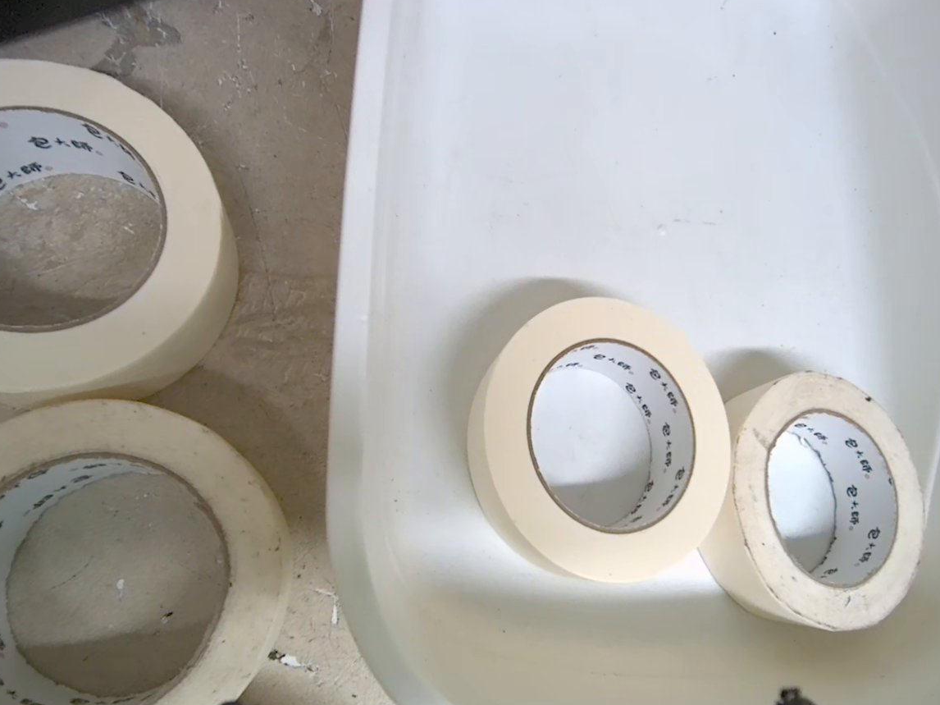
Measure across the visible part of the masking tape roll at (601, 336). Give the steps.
Actual size: about 11.5 cm
Opposite edges: (598, 298), (598, 580)
Apparent size = 580 - 298 = 282 px
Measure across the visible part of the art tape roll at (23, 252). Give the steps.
Actual size: about 11.8 cm
Opposite edges: (9, 60), (35, 404)
Apparent size = sqrt((35 - 9)^2 + (404 - 60)^2) = 345 px
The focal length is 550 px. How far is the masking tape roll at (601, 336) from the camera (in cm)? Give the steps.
Depth = focal length * actual size / apparent size = 550 * 11.5 / 282 = 22.4 cm
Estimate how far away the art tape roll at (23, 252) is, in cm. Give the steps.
Depth = focal length * actual size / apparent size = 550 * 11.8 / 345 = 18.8 cm
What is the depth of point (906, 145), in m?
0.34
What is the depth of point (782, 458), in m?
0.31
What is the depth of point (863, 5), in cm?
36.6
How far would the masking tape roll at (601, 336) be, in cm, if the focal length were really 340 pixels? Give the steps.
Depth = focal length * actual size / apparent size = 340 * 11.5 / 282 = 13.9 cm
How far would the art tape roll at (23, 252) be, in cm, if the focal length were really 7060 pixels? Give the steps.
Depth = focal length * actual size / apparent size = 7060 * 11.8 / 345 = 241.5 cm
